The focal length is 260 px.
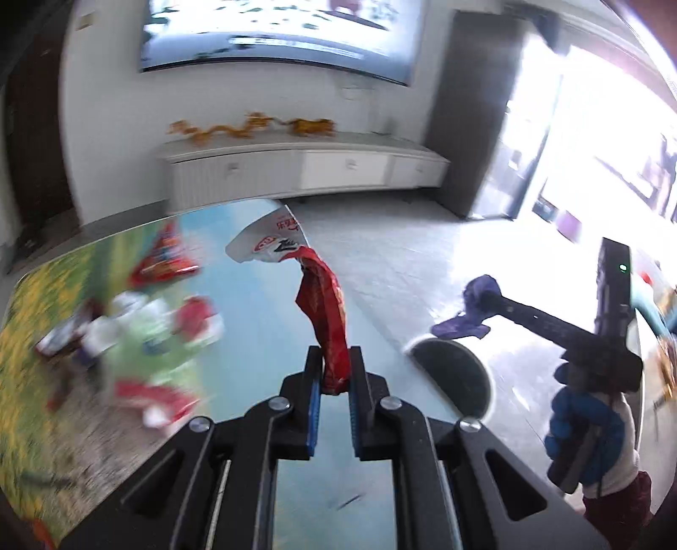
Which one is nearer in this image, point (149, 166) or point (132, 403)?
point (132, 403)

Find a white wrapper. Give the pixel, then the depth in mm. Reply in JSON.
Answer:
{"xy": [266, 245], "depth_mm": 140}

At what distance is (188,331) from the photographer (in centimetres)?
22.6

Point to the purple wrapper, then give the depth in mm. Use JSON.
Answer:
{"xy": [474, 317], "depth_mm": 233}

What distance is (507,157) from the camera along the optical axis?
1.46 meters

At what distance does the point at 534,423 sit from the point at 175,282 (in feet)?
3.77

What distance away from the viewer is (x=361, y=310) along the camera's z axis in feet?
1.00

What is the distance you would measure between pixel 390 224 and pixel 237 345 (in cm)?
136.0

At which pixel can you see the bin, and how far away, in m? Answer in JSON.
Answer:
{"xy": [452, 377], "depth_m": 0.583}

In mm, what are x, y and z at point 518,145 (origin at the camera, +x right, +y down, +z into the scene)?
(1439, -1094, 1439)

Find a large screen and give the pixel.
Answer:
(280,33)

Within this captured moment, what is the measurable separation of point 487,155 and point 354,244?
118.6 centimetres

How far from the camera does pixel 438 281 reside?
115.3cm

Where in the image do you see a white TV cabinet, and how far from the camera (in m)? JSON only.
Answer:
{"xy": [304, 169], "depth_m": 1.209}

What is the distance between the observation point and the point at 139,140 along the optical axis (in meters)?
0.85

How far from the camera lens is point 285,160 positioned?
1.12m

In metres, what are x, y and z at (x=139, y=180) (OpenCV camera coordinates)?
(-1.019, -0.542, 0.990)

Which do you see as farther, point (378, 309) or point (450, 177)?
point (450, 177)

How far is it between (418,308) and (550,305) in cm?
104.0

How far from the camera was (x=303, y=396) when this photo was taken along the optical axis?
0.273ft

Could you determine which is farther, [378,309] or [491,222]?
[491,222]

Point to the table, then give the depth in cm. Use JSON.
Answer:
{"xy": [238, 296], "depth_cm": 28.8}

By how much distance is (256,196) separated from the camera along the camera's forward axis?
117.3 centimetres
